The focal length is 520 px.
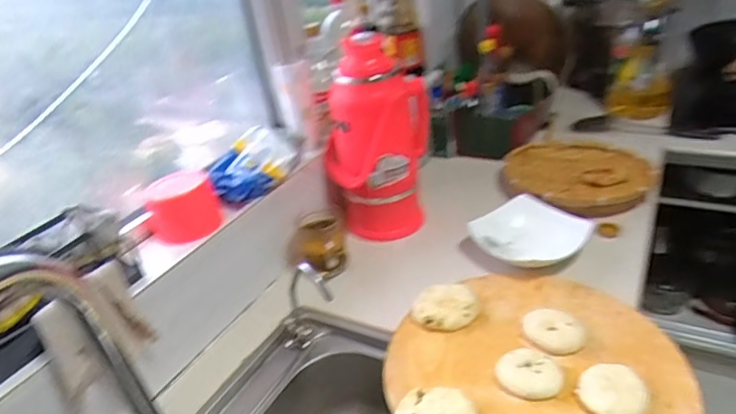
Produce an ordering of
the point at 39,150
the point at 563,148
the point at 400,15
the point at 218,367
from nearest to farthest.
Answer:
the point at 39,150
the point at 218,367
the point at 563,148
the point at 400,15

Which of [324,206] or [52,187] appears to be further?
[324,206]

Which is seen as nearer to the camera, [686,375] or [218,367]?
[686,375]

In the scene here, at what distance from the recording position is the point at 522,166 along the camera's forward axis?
1.158m

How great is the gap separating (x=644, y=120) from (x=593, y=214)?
504 millimetres

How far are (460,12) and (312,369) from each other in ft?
3.265

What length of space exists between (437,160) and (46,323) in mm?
919

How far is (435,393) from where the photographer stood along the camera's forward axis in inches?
25.61

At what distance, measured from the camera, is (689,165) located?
1.250 metres

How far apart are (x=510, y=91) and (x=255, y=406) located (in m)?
0.965

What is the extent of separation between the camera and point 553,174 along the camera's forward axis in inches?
43.93

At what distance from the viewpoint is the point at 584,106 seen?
4.665ft

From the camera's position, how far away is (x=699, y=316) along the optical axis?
147.1 cm

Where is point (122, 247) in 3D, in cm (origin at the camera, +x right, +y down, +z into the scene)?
(-33.9, 5.6, 71.5)

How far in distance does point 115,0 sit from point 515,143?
3.074 feet

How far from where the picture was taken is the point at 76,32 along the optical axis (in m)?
0.718

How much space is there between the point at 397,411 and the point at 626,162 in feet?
2.605

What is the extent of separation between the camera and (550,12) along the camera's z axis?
126.3cm

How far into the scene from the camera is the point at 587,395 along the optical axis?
64.1 cm

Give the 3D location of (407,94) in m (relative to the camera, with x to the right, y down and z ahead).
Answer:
(0.074, -0.210, 0.963)

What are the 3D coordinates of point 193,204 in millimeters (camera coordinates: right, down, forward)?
(-277, -4, 820)

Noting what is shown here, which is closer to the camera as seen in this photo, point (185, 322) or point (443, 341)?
point (443, 341)

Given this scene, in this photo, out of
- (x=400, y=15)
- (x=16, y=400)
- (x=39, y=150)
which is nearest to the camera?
(x=16, y=400)
